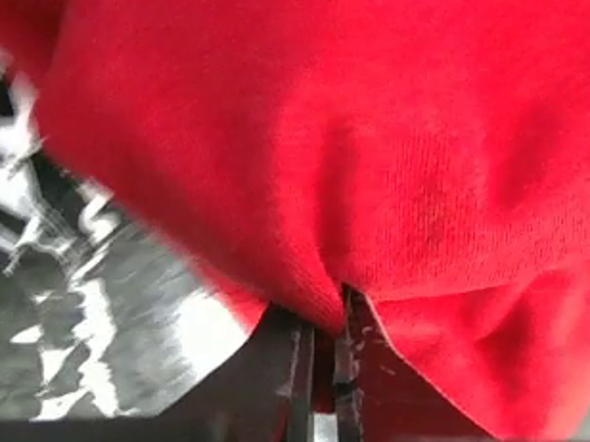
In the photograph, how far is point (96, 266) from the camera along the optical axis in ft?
0.527

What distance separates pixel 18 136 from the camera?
140mm

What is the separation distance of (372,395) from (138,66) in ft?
0.201

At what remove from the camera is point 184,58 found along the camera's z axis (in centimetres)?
11.7

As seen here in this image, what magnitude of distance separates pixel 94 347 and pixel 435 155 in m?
0.087

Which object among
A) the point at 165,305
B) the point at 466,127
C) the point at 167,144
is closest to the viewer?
the point at 167,144

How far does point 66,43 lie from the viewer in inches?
4.54

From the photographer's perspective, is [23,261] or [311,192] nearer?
[311,192]

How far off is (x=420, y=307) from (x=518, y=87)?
5.8 centimetres

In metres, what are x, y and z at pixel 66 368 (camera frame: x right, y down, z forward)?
(-0.050, 0.032, 0.167)

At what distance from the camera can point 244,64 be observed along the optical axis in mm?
119

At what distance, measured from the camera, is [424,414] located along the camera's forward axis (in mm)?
83

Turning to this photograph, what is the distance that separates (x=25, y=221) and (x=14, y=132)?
1.8 cm

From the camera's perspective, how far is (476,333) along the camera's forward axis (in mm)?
192

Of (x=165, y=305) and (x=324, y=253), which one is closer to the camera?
(x=324, y=253)

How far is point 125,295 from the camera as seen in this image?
16.7cm

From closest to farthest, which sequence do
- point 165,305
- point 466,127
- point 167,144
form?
point 167,144
point 466,127
point 165,305

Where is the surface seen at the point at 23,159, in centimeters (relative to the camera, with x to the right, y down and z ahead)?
(-5.1, -1.2, 14.3)

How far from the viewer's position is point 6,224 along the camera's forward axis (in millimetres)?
146

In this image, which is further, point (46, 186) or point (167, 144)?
point (46, 186)

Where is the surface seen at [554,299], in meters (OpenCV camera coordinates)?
(0.068, 0.021, 0.193)

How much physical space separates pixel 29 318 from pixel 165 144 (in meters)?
0.062

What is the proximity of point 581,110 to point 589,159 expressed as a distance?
0.010 m
